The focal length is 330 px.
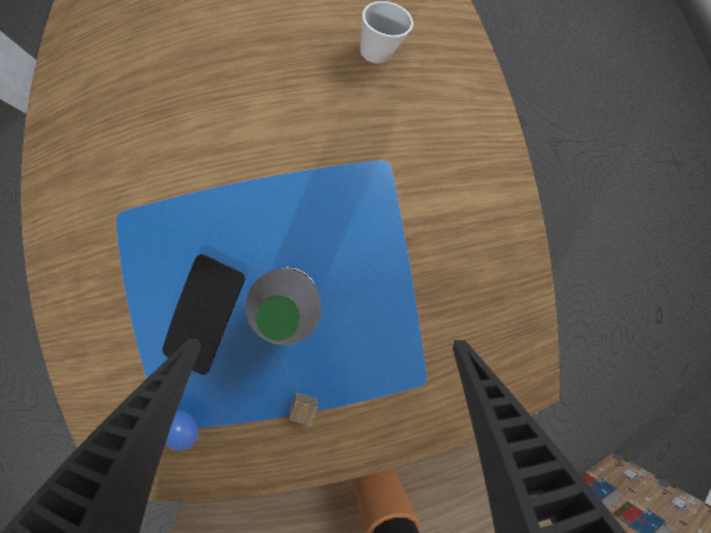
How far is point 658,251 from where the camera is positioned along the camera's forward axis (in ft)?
4.203

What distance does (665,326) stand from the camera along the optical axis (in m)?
1.308

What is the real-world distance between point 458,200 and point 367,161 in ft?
0.455

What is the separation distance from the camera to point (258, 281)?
0.873 ft

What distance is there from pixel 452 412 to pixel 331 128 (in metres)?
0.440

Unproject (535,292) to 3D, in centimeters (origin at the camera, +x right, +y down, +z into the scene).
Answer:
(28.1, 4.0, 46.2)

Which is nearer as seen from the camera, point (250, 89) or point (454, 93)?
point (250, 89)

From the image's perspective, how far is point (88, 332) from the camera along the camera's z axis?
361 millimetres

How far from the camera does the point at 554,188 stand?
3.756 feet

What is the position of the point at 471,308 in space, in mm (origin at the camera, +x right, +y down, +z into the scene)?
(164, 60, 444)

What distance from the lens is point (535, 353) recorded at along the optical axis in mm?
464

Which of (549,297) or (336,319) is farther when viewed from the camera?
(549,297)

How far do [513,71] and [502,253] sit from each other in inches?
44.94

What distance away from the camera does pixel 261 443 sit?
0.402m

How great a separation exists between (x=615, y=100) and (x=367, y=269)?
1847 mm

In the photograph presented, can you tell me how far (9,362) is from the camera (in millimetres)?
804
